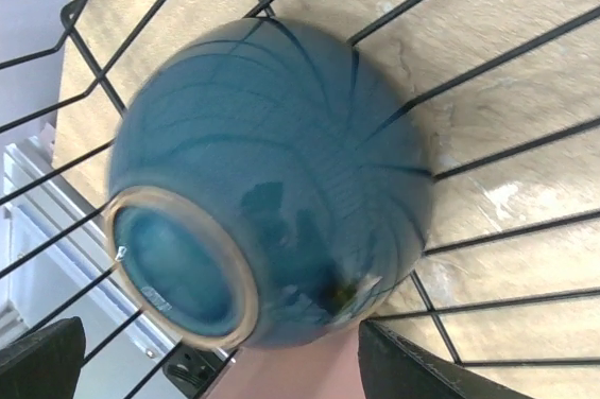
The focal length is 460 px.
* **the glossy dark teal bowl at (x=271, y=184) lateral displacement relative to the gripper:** Right: 0.6 inches
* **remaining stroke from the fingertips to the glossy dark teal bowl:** 0.7 inches
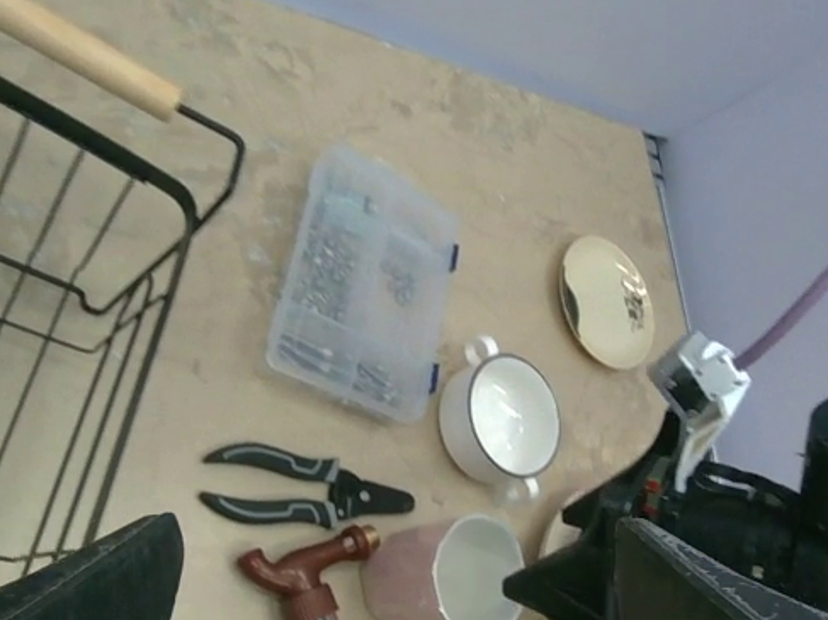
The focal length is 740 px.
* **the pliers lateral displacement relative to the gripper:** Left: 1.9 inches
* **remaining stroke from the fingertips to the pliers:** 9.8 inches
